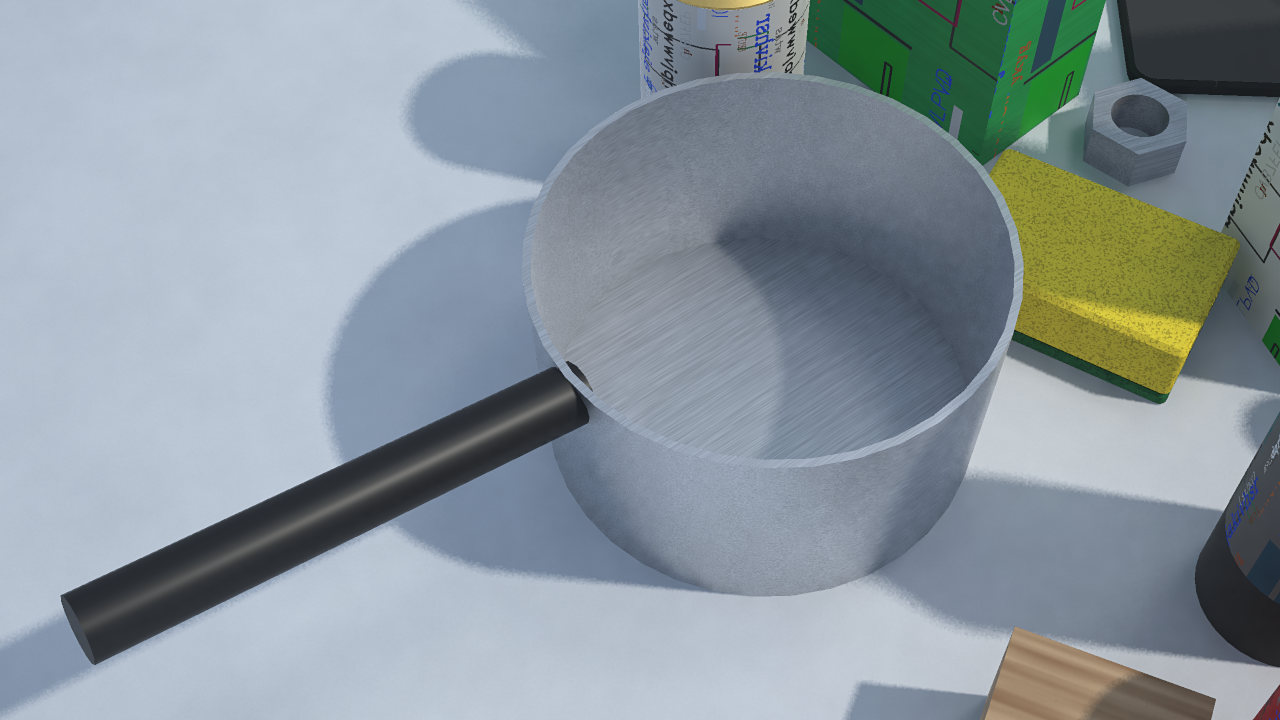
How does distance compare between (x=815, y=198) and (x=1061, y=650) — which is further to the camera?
(x=815, y=198)

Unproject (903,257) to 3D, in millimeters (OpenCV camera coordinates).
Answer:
(104, -41, 643)

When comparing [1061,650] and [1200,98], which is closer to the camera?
[1061,650]

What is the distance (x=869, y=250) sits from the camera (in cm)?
65.5

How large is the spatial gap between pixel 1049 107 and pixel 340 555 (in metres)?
0.357

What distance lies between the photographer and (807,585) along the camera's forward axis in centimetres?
57.9

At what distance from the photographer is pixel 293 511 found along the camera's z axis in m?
0.479

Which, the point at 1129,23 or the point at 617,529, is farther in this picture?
the point at 1129,23

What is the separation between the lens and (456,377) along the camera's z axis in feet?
2.102

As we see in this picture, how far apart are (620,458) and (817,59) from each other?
0.903ft

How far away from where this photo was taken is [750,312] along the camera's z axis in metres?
0.651

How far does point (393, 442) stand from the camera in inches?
19.77

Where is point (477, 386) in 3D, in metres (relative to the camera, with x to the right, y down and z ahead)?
(-0.064, 0.010, 0.638)

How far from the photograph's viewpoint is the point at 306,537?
479mm

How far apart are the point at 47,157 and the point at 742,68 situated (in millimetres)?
315

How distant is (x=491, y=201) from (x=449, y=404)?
0.103m

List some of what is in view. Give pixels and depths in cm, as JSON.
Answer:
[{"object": "nut", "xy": [1139, 114], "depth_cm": 70.0}, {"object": "sponge", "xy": [1109, 276], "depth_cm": 61.9}]

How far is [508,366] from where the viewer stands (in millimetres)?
643
